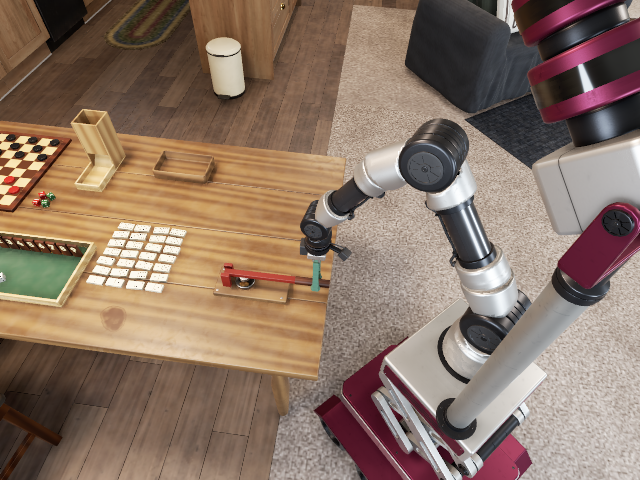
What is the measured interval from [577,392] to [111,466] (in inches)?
78.10

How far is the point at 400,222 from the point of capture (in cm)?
245.0

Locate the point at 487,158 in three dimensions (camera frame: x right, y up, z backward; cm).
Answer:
(116.1, 56.5, -285.5)

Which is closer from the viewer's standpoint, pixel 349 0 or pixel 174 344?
pixel 174 344

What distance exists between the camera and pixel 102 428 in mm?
1679

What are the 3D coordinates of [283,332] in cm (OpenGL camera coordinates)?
(-10.3, -26.1, -116.1)

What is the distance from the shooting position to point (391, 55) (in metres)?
3.731

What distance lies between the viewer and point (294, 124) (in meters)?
3.025

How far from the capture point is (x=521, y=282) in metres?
2.207

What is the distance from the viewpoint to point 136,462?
160.6 centimetres

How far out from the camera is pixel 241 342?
113.7cm

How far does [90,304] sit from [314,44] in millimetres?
3349

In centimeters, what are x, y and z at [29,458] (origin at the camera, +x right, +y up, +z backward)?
(-113.0, -85.0, -160.2)

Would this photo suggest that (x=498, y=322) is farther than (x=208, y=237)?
No

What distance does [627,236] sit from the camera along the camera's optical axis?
36.5 centimetres

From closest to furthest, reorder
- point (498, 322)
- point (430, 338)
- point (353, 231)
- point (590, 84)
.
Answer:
point (590, 84) < point (498, 322) < point (430, 338) < point (353, 231)

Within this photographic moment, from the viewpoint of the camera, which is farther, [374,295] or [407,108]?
[407,108]

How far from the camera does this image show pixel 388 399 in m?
1.349

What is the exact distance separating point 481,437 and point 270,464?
3.298 ft

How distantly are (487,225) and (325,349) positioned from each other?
4.137 ft

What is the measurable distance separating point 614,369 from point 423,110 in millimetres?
2132

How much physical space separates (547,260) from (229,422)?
6.133 feet

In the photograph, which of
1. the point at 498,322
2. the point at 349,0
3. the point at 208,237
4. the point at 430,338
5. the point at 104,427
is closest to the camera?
the point at 498,322
